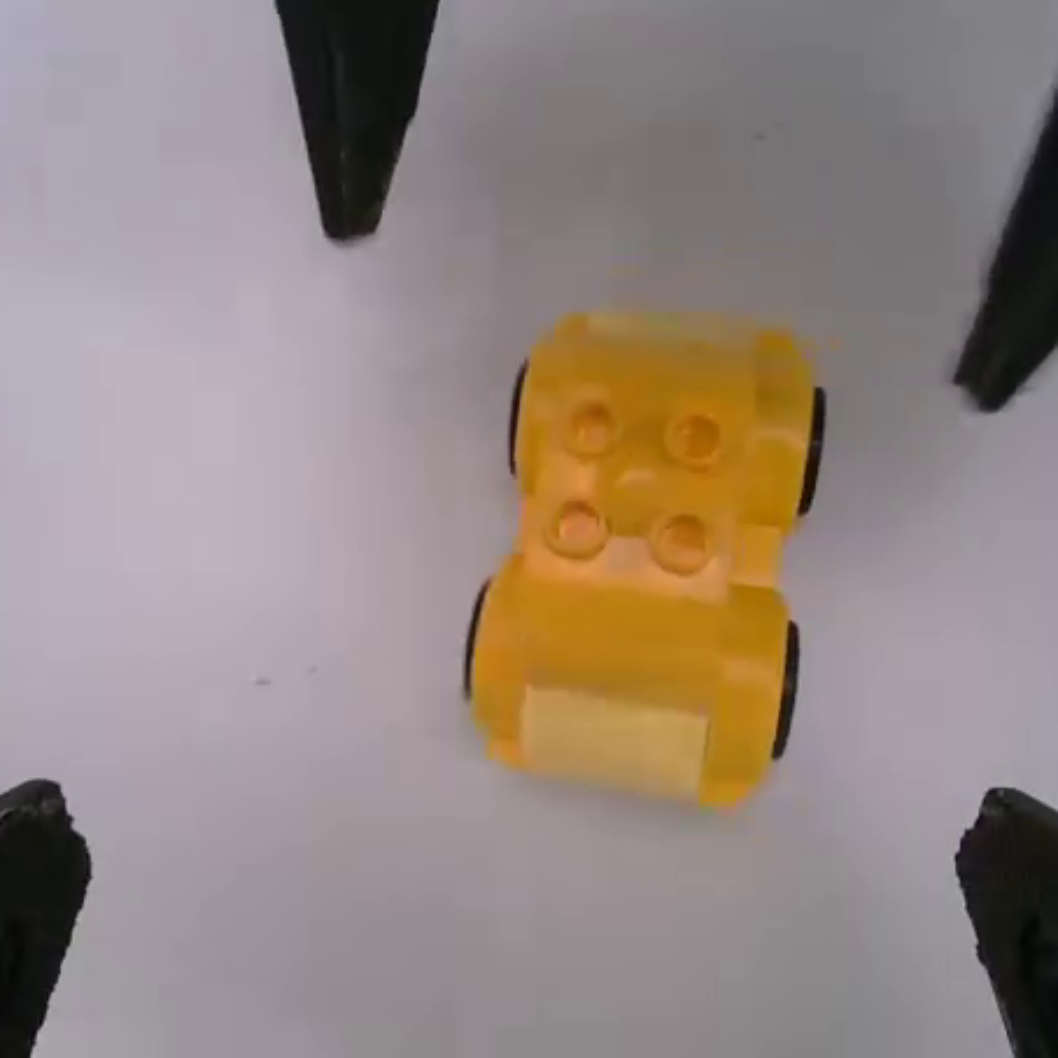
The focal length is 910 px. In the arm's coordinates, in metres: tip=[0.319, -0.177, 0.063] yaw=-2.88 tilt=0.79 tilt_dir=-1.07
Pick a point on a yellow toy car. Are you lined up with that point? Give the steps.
Yellow toy car: pixel (623, 662)
Going straight down, the gripper lands at: (627, 816)
Error right in the image ~ 0.005 m
Error up in the image ~ 0.026 m
Image right, in the arm's axes = (cos(yaw), sin(yaw)) = (cos(-2.88), sin(-2.88)) = (-0.966, -0.259)
Image up, in the arm's axes = (-sin(yaw), cos(yaw)) = (0.259, -0.966)
Move = error right * image right + error up * image up = 0.005 * (-0.966, -0.259) + 0.026 * (0.259, -0.966) = (0.002, -0.026) m
New position = tip + move = (0.319, -0.177) + (0.002, -0.026) = (0.321, -0.203) m
Distance to move = sqrt(0.002**2 + (-0.026)**2) = 0.026 m
Lined up (within 0.02 m)? 0.026 >= 0.02, so no
